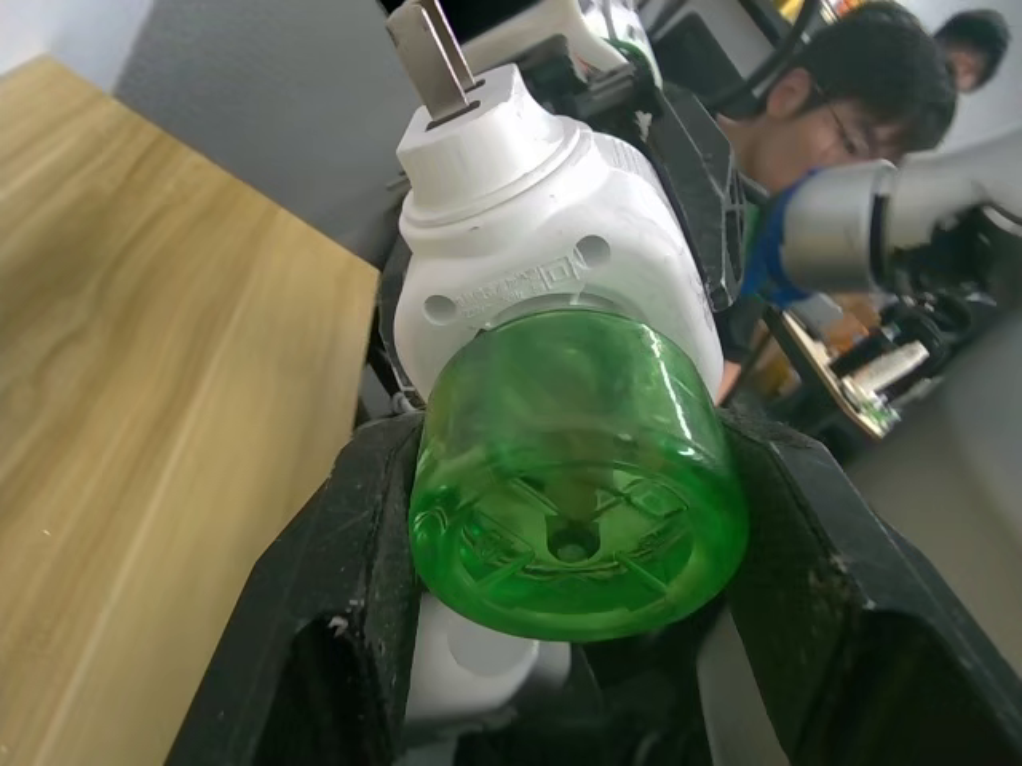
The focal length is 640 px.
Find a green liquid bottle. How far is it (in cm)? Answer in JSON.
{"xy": [577, 477], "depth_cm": 7.1}
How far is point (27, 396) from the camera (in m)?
0.298
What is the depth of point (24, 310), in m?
0.324
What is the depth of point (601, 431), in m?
0.070
